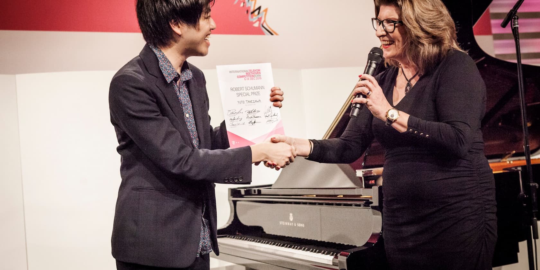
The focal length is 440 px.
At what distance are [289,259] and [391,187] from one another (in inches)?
34.6

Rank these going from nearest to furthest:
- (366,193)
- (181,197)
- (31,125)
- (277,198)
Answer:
(181,197)
(366,193)
(277,198)
(31,125)

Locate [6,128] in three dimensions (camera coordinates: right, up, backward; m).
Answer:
(-2.01, 0.05, -3.39)

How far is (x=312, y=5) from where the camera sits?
171 inches

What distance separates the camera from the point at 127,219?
1.41 meters

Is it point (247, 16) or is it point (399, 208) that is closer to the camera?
point (399, 208)

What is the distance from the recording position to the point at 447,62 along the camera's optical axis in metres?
1.65

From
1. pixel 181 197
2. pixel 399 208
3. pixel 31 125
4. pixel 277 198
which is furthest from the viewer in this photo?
pixel 31 125

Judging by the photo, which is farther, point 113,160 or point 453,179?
point 113,160

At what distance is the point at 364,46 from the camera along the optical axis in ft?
15.0

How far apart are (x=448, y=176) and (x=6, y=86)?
10.6 ft

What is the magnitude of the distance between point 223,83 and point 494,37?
4.32 m

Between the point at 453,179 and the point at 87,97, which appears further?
the point at 87,97

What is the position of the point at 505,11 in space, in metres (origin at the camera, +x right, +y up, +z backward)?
(2.66, 1.40, -5.01)

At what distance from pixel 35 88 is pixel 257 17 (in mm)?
1974

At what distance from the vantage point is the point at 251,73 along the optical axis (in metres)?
1.73

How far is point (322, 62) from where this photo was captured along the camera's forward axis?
446 cm

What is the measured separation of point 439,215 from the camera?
5.32 feet

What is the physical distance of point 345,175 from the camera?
2609mm

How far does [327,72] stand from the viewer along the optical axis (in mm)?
4488

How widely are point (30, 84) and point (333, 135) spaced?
7.86 ft

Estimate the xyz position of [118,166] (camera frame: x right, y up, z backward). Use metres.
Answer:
(-1.27, -0.26, -3.74)

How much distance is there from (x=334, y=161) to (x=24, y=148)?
2607 mm
